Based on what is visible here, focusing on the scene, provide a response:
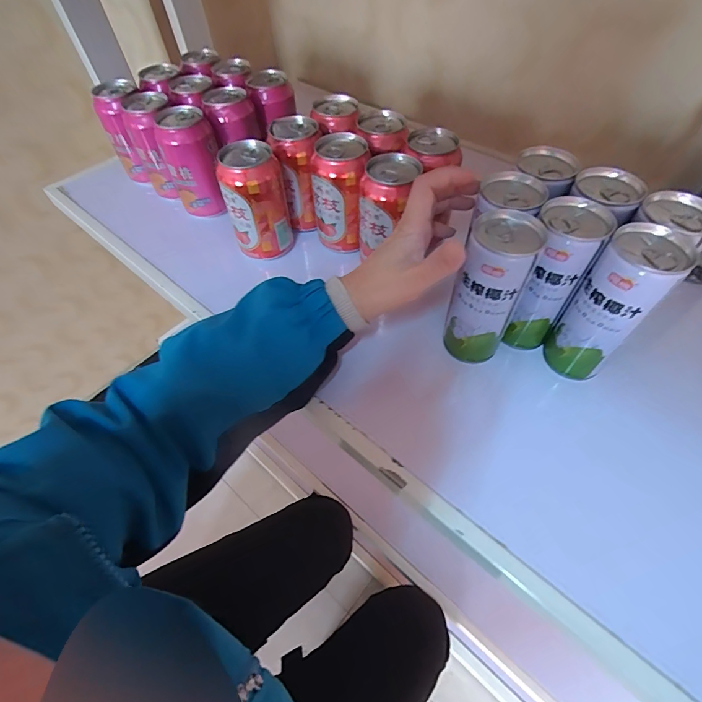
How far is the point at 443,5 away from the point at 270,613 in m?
0.88

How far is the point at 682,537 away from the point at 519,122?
1.940 feet

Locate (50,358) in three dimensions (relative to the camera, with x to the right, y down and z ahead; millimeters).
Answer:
(-757, 19, 970)

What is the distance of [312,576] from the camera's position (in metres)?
0.57

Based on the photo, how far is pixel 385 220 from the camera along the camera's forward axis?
0.37 m

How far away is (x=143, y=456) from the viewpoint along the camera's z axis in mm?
295

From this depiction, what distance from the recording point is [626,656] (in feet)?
0.78

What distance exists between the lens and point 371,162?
0.37 meters

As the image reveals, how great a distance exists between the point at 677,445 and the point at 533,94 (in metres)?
0.52

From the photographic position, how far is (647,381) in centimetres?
54.8

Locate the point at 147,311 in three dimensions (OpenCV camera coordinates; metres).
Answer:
(-0.559, -0.108, 1.056)

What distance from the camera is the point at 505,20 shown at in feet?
1.67

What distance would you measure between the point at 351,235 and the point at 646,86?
39.1 cm

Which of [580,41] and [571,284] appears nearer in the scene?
[571,284]

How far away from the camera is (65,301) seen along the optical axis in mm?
932

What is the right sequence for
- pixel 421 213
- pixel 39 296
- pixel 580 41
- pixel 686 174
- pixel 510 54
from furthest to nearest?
pixel 39 296, pixel 510 54, pixel 580 41, pixel 686 174, pixel 421 213

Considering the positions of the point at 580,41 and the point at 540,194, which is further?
the point at 580,41

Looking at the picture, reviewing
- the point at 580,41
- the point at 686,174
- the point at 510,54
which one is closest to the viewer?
the point at 686,174

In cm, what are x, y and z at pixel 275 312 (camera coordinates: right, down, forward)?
(-5.8, -3.0, 29.6)

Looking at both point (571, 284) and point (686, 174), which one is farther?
point (686, 174)

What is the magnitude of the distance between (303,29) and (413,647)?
3.369ft

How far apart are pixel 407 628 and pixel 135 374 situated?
1.624 ft

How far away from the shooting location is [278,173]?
39.8 centimetres
